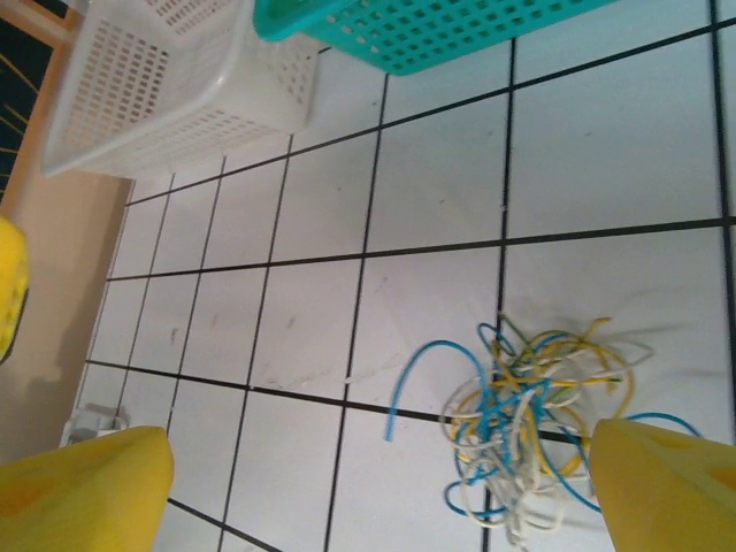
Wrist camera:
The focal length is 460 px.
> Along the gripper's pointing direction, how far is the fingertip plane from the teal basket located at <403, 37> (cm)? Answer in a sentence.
Ignoring sideways offset, the teal basket located at <403, 37> is ahead of the fingertips along the gripper's pointing direction by 25.4 cm.
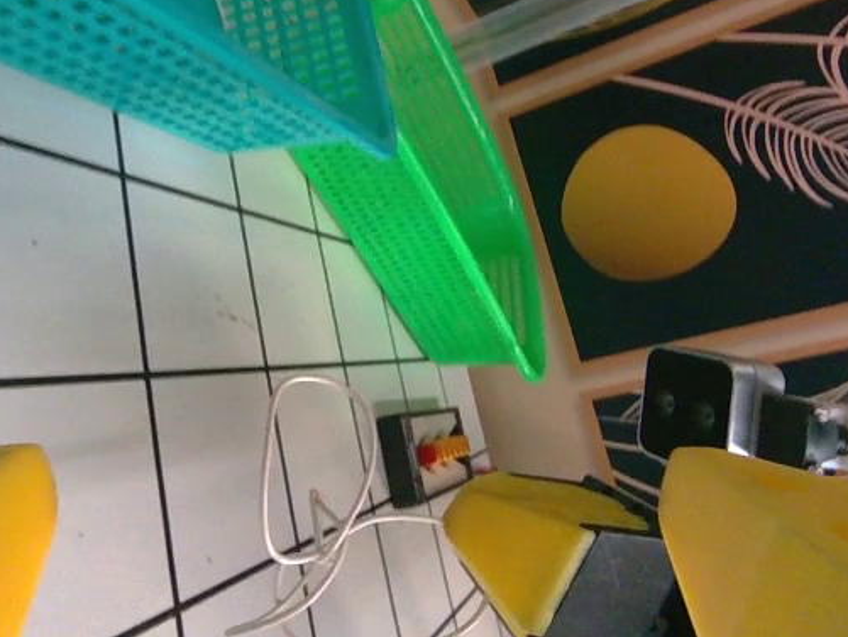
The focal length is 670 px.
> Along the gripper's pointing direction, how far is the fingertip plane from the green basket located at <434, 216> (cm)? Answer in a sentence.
Ignoring sideways offset, the green basket located at <434, 216> is ahead of the fingertips along the gripper's pointing direction by 36.4 cm.
